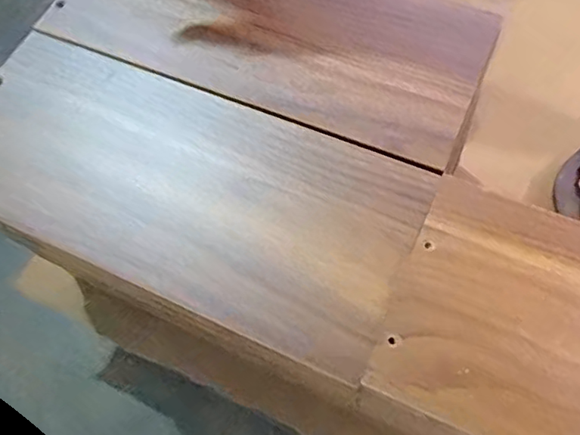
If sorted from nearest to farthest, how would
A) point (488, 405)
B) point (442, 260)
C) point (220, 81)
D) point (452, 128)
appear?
point (488, 405) < point (442, 260) < point (452, 128) < point (220, 81)

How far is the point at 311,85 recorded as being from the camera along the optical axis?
0.410 m

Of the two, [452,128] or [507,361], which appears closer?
[507,361]

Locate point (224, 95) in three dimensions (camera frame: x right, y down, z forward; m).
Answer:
(-0.049, -0.091, 0.415)

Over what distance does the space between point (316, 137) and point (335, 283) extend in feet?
0.349

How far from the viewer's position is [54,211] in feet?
1.284

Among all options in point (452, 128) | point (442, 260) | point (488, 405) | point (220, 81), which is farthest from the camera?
point (220, 81)

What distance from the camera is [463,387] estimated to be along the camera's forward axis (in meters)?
0.315

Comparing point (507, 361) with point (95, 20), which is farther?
point (95, 20)

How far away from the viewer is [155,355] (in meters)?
0.566

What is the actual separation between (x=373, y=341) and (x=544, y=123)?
0.729m

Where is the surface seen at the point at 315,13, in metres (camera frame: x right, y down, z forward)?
(0.021, -0.163, 0.438)

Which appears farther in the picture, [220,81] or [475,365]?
[220,81]

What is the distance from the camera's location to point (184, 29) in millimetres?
442

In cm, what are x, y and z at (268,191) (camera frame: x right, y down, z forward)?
(-1.4, -1.8, 37.8)

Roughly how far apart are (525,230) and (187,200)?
0.724ft

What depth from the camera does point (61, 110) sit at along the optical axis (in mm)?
425

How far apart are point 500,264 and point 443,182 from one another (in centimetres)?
6.5

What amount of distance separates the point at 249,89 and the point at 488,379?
0.838 ft

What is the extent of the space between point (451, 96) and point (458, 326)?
0.164 m

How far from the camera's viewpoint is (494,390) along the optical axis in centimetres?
31.2

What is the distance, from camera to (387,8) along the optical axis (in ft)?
1.420

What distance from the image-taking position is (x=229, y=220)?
0.373 m
